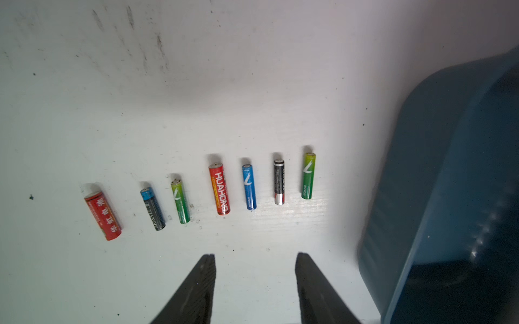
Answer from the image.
Considering the red battery at pixel (96, 200) and the blue battery at pixel (247, 168), the one nearest the gripper tips turns out to be the blue battery.
